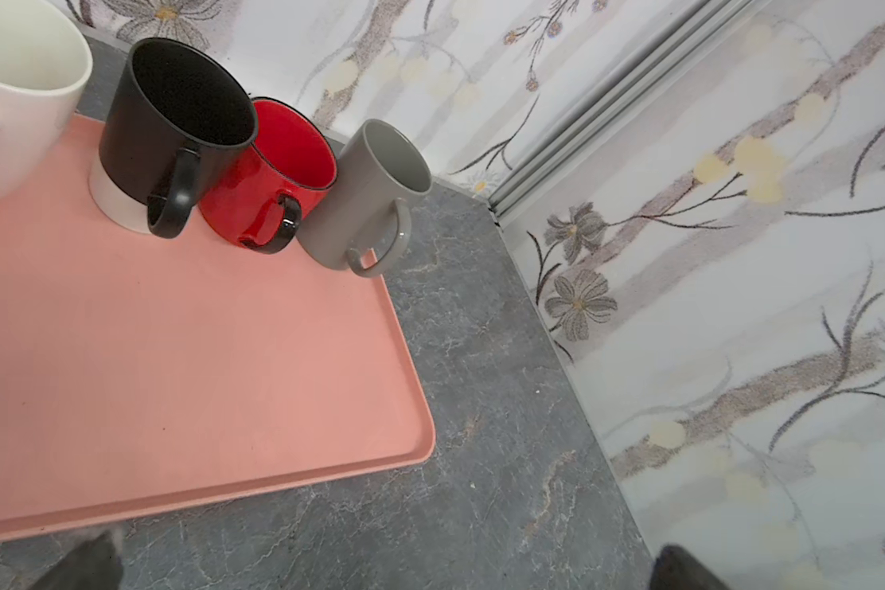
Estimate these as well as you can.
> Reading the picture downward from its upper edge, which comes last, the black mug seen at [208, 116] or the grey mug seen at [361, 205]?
the grey mug
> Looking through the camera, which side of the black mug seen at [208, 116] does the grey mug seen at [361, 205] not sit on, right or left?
left
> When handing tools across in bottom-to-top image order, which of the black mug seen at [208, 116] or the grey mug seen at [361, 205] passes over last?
the black mug
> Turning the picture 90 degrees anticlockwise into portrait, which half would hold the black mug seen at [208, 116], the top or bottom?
bottom
